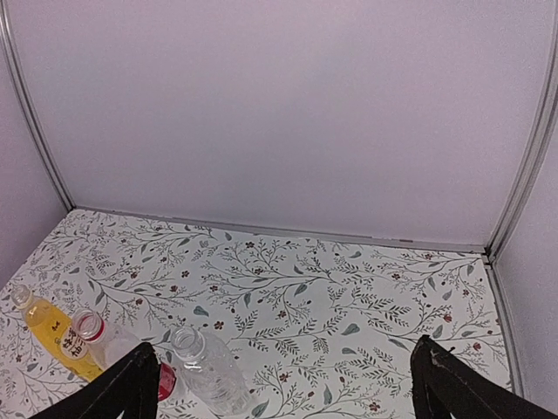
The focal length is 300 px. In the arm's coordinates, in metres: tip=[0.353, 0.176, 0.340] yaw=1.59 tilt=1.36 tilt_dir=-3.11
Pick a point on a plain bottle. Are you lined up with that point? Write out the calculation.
Plain bottle: at (212, 374)
Going straight down, the gripper lands: below the image
Offset right in the image ~ -0.080 m
Offset up in the image ~ 0.059 m
Image right, in the arm's axes = (cos(yaw), sin(yaw)) = (cos(1.59), sin(1.59)) = (-0.019, 1.000)
Image up, in the arm's axes = (-sin(yaw), cos(yaw)) = (-1.000, -0.019)
Move = offset right * image right + offset up * image up = -0.080 * (-0.019, 1.000) + 0.059 * (-1.000, -0.019) = (-0.057, -0.081) m
Target = tip + move = (0.353, 0.176) + (-0.057, -0.081) = (0.296, 0.095) m
Length of the move = sqrt((-0.057)**2 + (-0.081)**2) = 0.099 m
Lined up (within 0.02 m)? 0.099 >= 0.02, so no
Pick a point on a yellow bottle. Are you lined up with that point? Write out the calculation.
Yellow bottle: at (45, 319)
Going straight down, the gripper lands: below the image
Offset right in the image ~ -0.318 m
Offset up in the image ~ 0.097 m
Image right, in the arm's axes = (cos(yaw), sin(yaw)) = (cos(1.59), sin(1.59)) = (-0.019, 1.000)
Image up, in the arm's axes = (-sin(yaw), cos(yaw)) = (-1.000, -0.019)
Move = offset right * image right + offset up * image up = -0.318 * (-0.019, 1.000) + 0.097 * (-1.000, -0.019) = (-0.091, -0.320) m
Target = tip + move = (0.353, 0.176) + (-0.091, -0.320) = (0.262, -0.144) m
Length of the move = sqrt((-0.091)**2 + (-0.320)**2) = 0.333 m
Lined up (within 0.02 m)? 0.333 >= 0.02, so no
